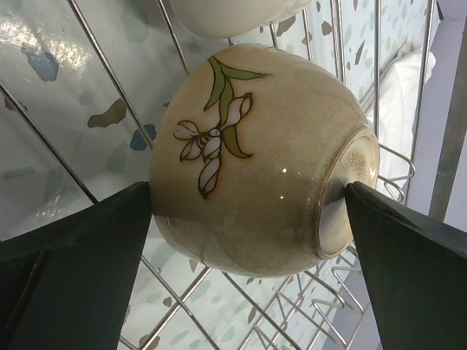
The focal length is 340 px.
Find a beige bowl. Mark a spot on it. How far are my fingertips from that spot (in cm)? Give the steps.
Where the fingertips would meet: pixel (245, 188), depth ≈ 14.9 cm
Beige bowl: pixel (263, 138), depth ≈ 11.4 cm
Ahead = object depth - fingertip depth = 11.4 - 14.9 = -3.5 cm
Right of the fingertips ≈ 0.6 cm
Down from the fingertips ≈ -2.1 cm
Total distance = √(ahead² + right² + down²) = √((-3.5)² + 0.6² + (-2.1)²) = 4.1 cm
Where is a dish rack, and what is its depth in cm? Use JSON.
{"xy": [269, 337], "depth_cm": 37.0}
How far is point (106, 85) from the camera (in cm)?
14.5
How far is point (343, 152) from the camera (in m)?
0.121
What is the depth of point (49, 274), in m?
0.075
